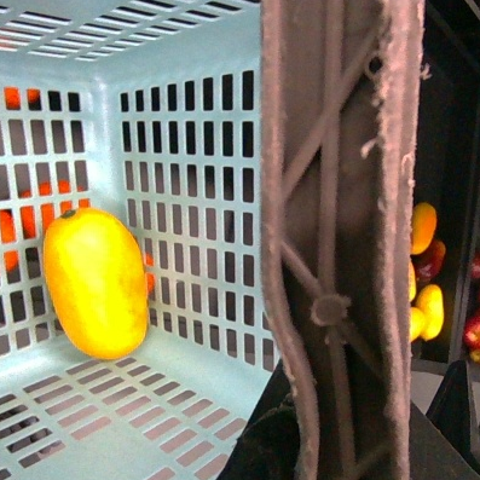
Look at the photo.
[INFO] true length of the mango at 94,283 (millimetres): 100
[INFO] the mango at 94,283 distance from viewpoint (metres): 0.299
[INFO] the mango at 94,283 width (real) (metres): 0.063
